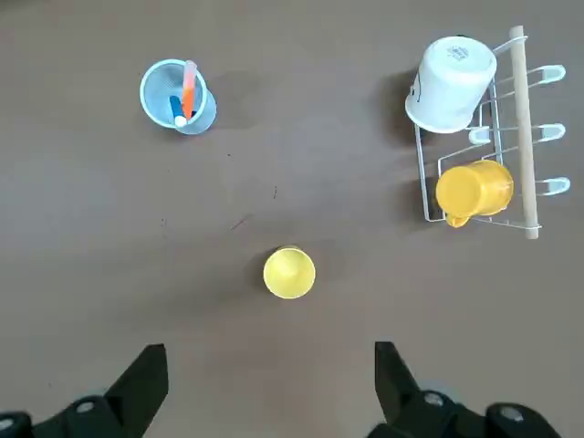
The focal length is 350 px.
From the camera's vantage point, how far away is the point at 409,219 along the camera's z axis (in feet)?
1.94

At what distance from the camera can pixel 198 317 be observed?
607mm

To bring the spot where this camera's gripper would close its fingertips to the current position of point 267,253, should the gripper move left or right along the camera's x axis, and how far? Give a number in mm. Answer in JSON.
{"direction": "left", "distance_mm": 34}

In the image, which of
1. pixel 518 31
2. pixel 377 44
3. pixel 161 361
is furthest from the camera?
pixel 377 44

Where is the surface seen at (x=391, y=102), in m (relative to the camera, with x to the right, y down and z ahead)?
(0.158, -0.191, 0.568)

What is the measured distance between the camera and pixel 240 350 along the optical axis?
24.21 inches

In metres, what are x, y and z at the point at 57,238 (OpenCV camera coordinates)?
(-0.394, 0.030, 0.587)

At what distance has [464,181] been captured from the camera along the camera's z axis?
439 millimetres

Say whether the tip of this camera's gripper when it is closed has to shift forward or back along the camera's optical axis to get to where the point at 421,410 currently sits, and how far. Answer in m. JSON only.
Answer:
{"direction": "back", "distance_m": 0.064}

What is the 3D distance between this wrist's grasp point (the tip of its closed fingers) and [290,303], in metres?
0.46

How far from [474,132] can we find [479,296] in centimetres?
31.6

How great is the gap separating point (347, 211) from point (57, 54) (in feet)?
1.72

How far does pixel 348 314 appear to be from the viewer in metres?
0.61

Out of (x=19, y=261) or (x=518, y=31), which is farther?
(x=19, y=261)

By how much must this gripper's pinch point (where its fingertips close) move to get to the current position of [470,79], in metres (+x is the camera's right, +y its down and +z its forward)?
(0.218, -0.221, 0.259)

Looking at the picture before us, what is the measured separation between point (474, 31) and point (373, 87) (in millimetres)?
181

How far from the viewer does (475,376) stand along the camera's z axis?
2.049ft

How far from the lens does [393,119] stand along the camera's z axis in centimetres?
57.2

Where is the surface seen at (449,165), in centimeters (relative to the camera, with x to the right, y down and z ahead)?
(25.7, -9.1, 57.9)

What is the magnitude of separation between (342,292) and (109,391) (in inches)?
20.62

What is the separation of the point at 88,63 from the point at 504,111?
2.204 ft

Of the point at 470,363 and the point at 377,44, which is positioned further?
the point at 470,363

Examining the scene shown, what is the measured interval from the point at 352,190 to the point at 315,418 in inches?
16.25

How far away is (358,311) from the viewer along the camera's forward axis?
1.999ft

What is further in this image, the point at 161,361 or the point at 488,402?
the point at 488,402

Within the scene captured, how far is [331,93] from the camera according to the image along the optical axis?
1.857 feet

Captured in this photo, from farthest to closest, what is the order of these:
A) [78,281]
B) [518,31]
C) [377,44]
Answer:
1. [78,281]
2. [377,44]
3. [518,31]
